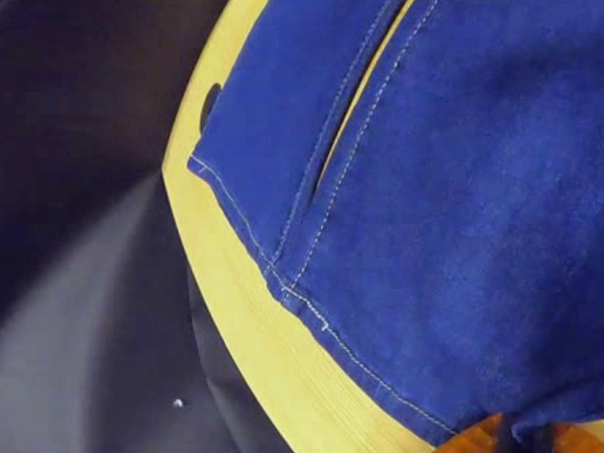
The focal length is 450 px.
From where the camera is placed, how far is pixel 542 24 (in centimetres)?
12.2

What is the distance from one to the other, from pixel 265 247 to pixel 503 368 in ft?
0.603

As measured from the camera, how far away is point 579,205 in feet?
0.356

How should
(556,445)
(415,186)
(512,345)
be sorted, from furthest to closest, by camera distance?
(415,186) > (512,345) > (556,445)

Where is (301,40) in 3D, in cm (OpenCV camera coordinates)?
(-1.2, -13.5, 27.3)

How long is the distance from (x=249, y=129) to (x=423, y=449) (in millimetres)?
259

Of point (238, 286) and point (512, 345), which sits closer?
point (512, 345)

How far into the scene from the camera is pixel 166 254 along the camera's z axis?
60.2cm

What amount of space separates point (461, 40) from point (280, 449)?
56.7 cm

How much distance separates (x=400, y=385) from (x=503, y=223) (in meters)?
0.095

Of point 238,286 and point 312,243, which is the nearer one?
point 312,243

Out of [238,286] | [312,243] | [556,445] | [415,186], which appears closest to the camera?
[556,445]

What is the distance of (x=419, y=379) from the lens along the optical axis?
168 mm

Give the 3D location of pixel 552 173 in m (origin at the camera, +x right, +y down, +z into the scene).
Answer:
(0.075, -0.019, 0.117)

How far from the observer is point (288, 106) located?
0.274 meters

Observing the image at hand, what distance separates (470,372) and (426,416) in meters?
0.037

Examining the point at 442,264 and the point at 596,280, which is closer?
the point at 596,280

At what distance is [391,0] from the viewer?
20.0cm

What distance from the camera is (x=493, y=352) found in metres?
0.136

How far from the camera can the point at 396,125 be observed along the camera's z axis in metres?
0.185

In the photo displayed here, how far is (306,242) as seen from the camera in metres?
0.243

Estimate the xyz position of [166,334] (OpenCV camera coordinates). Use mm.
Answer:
(-205, 159, 587)

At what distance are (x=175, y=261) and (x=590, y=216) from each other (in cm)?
56.9
